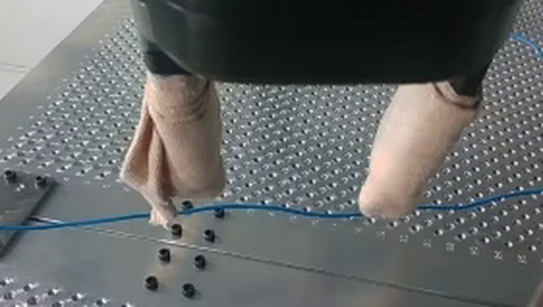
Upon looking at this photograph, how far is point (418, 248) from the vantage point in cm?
51.5

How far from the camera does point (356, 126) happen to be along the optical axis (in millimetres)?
654

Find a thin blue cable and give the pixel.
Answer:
(501, 197)

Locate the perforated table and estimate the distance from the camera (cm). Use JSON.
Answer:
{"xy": [315, 112], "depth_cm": 67.0}

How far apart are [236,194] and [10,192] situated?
206 mm

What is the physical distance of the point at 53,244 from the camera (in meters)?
0.498

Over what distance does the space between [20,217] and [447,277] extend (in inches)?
14.55

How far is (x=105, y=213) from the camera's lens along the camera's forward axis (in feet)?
1.739

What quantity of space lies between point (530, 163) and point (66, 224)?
46.2 cm

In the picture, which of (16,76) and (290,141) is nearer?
(290,141)

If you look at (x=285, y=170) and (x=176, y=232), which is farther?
(x=285, y=170)

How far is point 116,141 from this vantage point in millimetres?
611

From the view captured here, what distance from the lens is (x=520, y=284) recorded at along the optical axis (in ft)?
1.600

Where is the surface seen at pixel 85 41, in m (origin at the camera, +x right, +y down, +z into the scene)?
(-0.245, -0.148, 0.772)

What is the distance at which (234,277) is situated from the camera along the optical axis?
480 mm

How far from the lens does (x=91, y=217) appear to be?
1.722 feet

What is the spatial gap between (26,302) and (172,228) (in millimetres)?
128

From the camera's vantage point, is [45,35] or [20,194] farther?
[45,35]

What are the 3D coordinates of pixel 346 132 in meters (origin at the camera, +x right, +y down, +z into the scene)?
(0.083, -0.023, 0.644)
